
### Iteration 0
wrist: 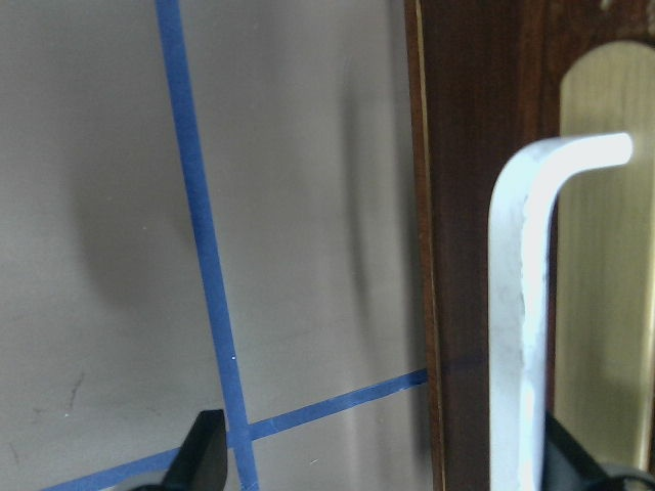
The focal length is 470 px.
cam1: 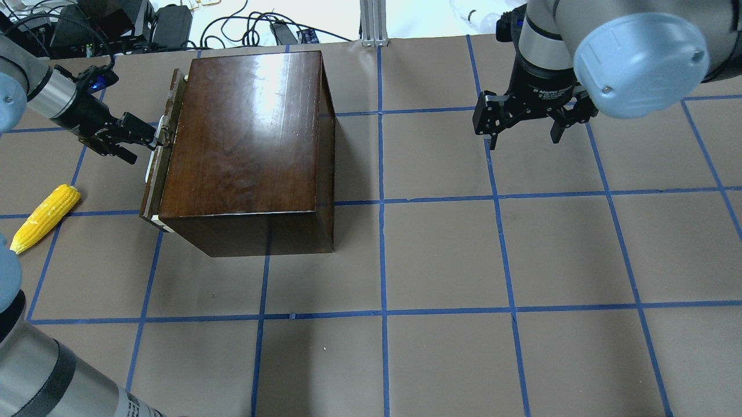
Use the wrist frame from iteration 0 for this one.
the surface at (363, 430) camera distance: 29 cm
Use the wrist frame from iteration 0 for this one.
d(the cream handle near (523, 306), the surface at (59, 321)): 19 cm

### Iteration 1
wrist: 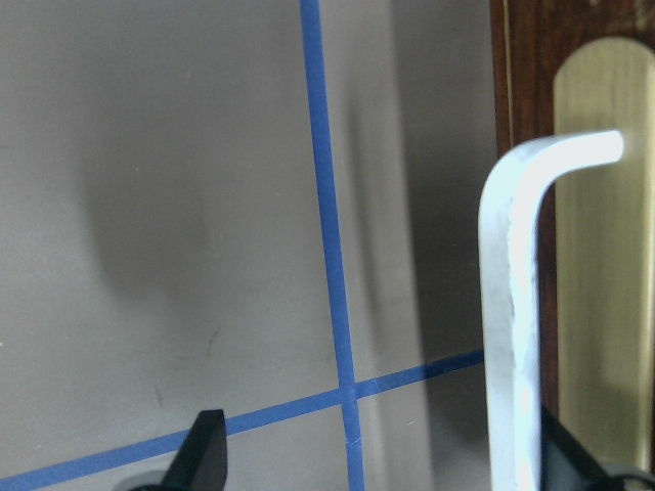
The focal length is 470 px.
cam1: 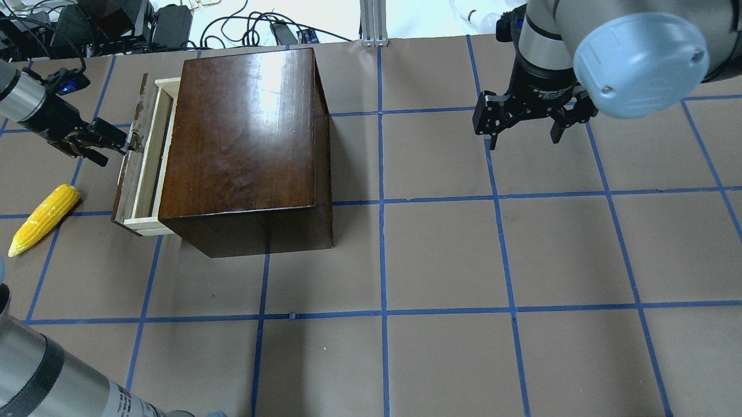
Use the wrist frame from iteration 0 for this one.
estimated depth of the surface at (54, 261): 21 cm
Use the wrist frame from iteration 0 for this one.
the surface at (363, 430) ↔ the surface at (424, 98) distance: 20 cm
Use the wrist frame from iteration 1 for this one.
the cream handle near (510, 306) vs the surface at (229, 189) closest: the cream handle near (510, 306)
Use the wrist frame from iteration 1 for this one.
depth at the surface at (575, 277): 15 cm
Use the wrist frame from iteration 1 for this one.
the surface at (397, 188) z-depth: 27 cm
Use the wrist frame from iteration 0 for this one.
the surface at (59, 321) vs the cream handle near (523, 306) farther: the surface at (59, 321)
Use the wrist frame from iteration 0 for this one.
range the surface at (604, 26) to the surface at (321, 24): 14 cm
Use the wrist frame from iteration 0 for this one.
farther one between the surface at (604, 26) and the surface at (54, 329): the surface at (54, 329)
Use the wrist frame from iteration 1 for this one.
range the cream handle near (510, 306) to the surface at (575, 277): 4 cm
